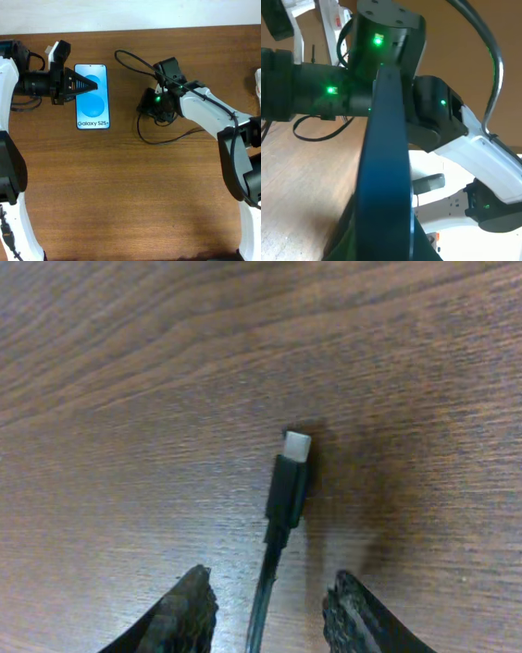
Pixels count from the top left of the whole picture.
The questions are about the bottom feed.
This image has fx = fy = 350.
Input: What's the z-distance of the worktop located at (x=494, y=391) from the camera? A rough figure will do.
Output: That's 0.07 m.
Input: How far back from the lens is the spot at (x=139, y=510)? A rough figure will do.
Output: The depth is 0.15 m.
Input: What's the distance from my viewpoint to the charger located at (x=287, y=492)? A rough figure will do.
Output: 0.10 m.
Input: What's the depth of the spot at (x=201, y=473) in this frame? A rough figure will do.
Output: Looks like 0.13 m.
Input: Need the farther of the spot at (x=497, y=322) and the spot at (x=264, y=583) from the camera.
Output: My answer is the spot at (x=264, y=583).
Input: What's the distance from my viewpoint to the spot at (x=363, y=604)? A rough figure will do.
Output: Its depth is about 0.07 m.
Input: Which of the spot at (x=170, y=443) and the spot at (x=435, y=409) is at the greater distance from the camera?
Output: The spot at (x=170, y=443) is more distant.
